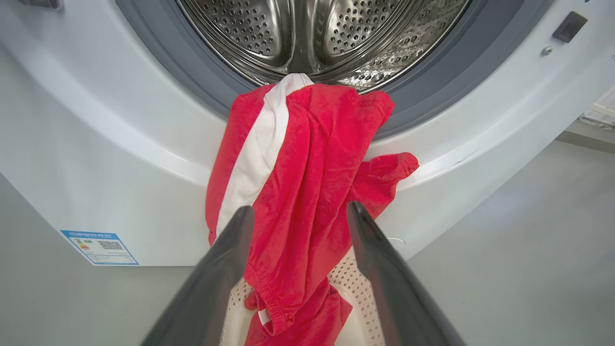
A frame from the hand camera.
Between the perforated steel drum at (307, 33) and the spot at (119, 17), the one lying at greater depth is the perforated steel drum at (307, 33).
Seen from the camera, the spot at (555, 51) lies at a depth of 0.201 metres.
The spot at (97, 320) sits 0.324 metres from the camera.
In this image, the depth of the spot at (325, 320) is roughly 0.308 metres.
